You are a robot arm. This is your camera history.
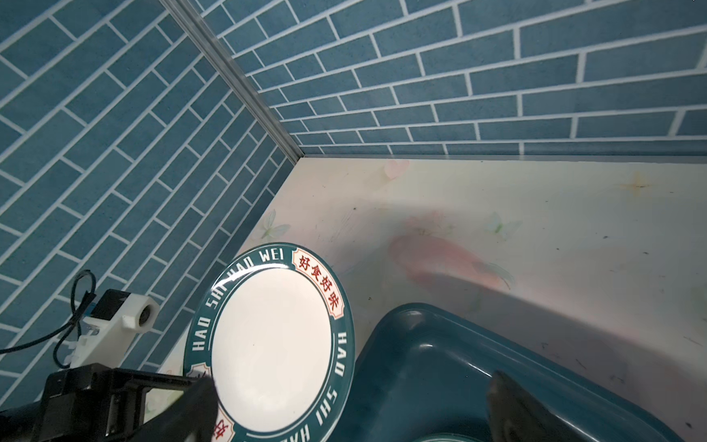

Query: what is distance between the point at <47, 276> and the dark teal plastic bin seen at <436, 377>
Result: Around 0.640 m.
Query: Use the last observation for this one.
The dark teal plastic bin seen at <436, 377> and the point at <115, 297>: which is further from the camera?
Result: The dark teal plastic bin seen at <436, 377>.
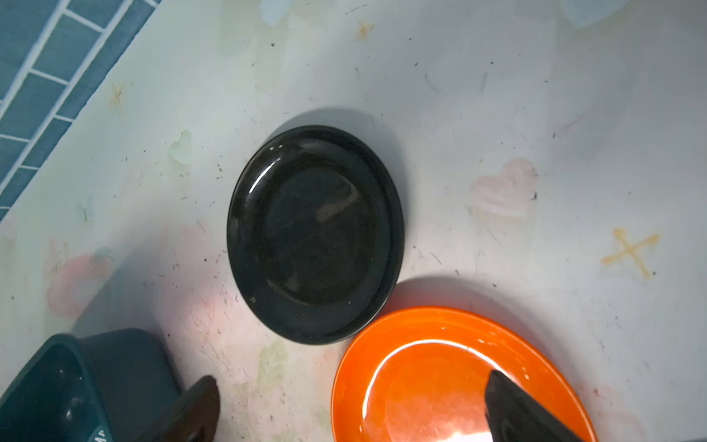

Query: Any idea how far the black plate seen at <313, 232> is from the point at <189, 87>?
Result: Around 0.204 m.
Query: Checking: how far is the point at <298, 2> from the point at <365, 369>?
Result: Around 0.278 m.
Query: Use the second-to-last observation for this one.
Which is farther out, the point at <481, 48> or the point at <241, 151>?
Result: The point at <241, 151>.
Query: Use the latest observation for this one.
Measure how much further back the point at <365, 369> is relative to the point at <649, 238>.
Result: Around 0.048 m.
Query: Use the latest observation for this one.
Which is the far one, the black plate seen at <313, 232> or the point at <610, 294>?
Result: The black plate seen at <313, 232>.
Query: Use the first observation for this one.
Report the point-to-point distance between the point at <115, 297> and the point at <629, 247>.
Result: Around 0.534 m.
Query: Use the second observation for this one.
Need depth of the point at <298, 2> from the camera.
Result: Around 0.233 m.
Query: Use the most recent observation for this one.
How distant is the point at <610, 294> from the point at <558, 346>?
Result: Around 0.038 m.
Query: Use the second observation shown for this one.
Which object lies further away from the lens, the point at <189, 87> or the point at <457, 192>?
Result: The point at <189, 87>.
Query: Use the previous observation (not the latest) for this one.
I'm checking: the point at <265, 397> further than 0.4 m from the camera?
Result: No.
